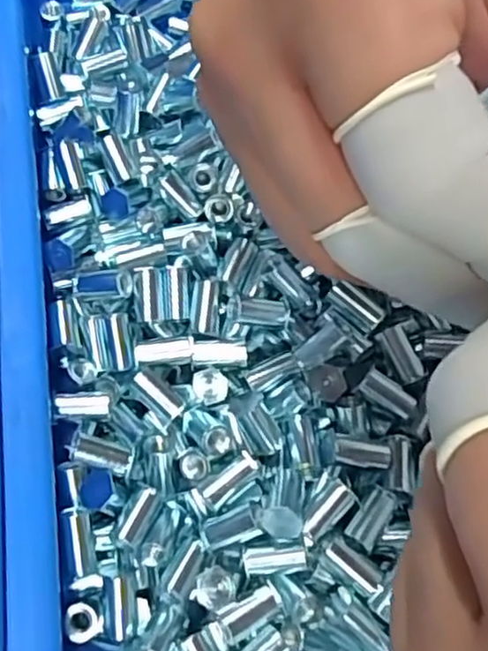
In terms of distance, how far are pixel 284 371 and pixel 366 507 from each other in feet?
0.140

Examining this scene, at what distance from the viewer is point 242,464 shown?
0.196m

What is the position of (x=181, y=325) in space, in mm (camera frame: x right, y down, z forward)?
(-20, 0, 212)

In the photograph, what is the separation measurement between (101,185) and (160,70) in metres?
0.048

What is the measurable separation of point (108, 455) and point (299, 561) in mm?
57

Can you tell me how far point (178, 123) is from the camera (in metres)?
0.230

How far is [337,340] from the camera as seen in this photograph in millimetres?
202

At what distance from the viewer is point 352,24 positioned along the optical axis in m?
0.114

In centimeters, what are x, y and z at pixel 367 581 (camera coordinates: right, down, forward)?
(3.0, 6.4, 18.6)

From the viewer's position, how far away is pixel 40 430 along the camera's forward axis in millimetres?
178

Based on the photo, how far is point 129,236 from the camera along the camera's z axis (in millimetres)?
224

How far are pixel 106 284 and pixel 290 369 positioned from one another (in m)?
0.060

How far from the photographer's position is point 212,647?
18.7cm

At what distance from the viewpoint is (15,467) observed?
17.1 cm

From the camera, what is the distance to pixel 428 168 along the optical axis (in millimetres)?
117

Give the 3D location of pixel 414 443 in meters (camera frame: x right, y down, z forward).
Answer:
(0.046, 0.032, 0.203)

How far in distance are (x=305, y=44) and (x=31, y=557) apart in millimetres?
132

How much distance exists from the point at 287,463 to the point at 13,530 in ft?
0.250
